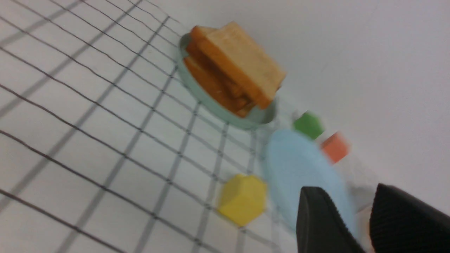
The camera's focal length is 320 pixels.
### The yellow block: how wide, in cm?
~5.0 cm

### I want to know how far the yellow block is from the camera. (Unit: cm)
~30.3 cm

